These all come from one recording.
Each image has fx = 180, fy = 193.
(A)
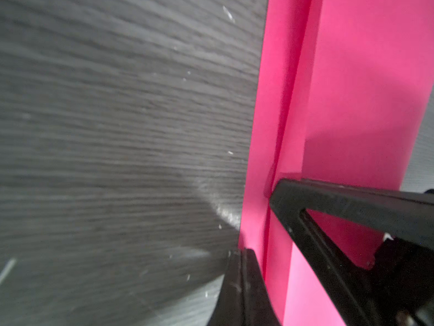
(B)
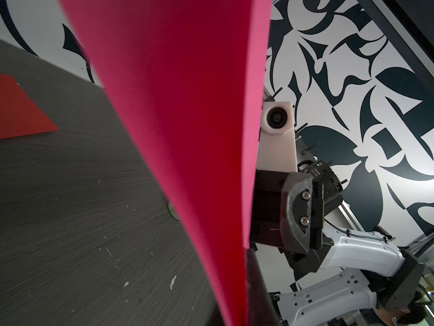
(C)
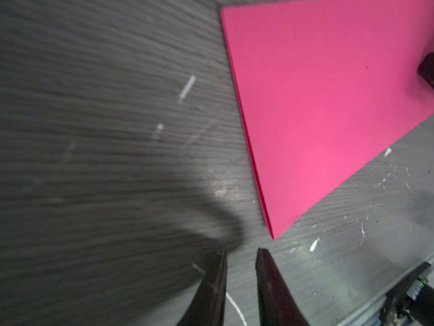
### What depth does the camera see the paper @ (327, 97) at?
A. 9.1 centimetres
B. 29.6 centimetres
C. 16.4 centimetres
A

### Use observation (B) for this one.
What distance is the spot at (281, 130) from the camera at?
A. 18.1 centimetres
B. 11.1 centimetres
A

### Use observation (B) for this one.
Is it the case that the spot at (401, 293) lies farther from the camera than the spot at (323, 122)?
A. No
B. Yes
A

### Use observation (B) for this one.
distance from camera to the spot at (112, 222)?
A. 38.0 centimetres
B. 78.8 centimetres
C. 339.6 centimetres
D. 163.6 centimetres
A

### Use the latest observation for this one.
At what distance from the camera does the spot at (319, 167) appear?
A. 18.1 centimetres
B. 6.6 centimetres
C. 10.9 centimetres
C

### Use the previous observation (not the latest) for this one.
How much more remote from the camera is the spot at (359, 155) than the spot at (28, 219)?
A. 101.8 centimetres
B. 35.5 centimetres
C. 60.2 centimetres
B

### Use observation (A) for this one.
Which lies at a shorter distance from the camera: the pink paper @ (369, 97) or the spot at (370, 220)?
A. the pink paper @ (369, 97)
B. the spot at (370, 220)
B

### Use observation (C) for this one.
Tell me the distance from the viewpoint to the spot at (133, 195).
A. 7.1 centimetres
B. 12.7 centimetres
A

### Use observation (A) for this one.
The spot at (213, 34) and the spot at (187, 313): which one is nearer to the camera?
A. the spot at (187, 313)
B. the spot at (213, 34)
B

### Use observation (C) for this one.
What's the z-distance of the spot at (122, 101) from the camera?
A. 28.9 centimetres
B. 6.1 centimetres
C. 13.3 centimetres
B

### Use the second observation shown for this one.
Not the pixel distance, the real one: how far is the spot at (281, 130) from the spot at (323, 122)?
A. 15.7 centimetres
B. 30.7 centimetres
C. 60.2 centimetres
C

